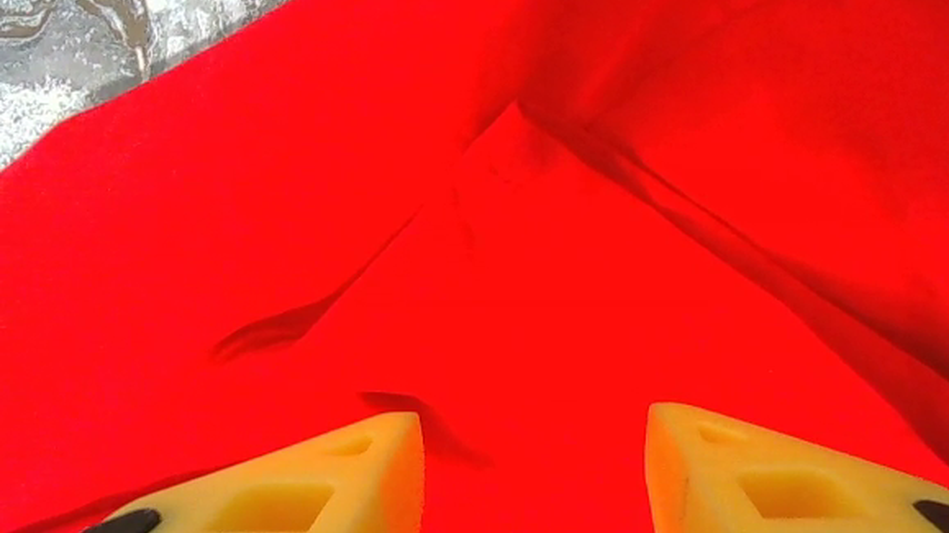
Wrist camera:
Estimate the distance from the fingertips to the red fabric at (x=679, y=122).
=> I'd put it at 9.2 cm.
